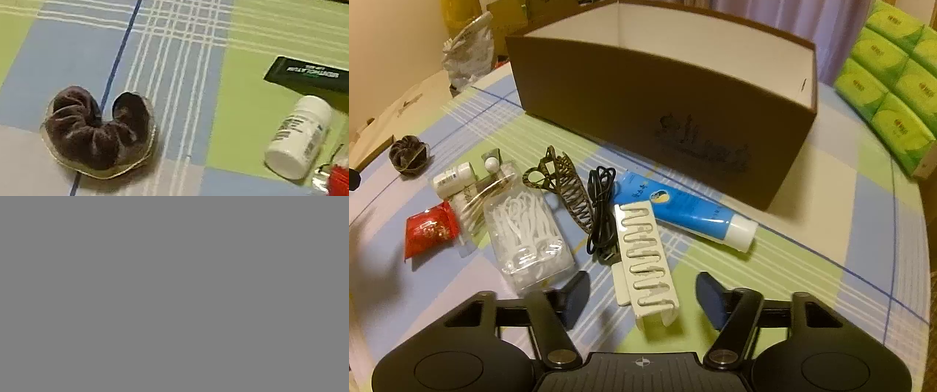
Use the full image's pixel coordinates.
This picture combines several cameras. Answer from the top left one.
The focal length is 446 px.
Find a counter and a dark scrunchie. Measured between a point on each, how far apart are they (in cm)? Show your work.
Counter: at (138, 22), depth ~ 33.1 cm
Dark scrunchie: at (100, 130), depth ~ 23.8 cm
Offset in the image plane ~ 8.0 cm
Depth offset = 33.1 - 23.8 = 9.3 cm
Straight-line distance = sqrt(offset in the image plane**2 + depth offset**2) = sqrt(8.0**2 + 9.3**2) = 12.3 cm
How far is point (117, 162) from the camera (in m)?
0.239
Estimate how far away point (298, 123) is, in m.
0.249
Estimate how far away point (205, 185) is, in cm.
25.9
